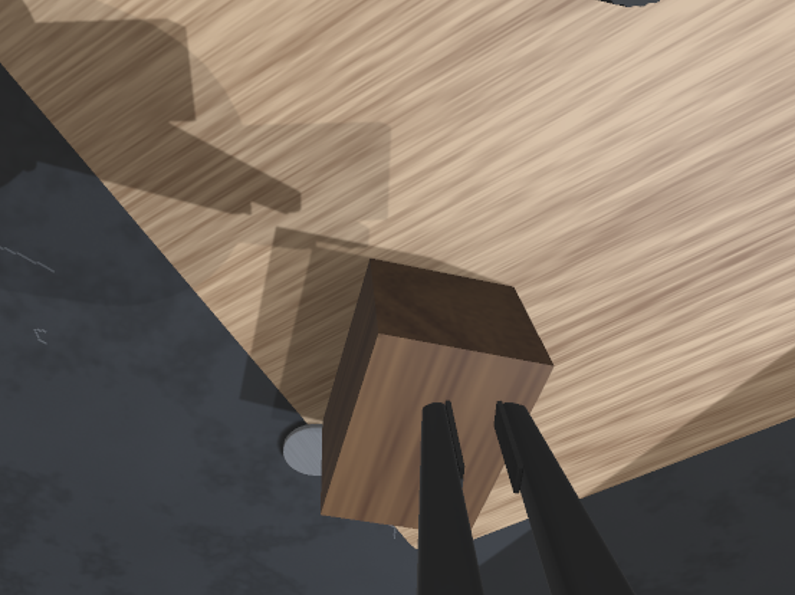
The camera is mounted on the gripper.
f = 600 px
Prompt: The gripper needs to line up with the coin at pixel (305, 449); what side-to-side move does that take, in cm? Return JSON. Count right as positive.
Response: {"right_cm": -3.7}

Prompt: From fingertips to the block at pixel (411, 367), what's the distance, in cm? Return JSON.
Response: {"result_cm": 2.7}

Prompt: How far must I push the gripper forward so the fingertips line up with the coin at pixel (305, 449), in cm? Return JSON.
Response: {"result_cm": 5.9}

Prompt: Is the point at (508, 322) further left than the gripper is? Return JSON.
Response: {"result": false}

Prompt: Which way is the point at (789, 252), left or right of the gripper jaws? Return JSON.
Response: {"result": "right"}

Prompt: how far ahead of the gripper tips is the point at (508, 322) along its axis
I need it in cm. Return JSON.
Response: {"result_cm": 4.1}

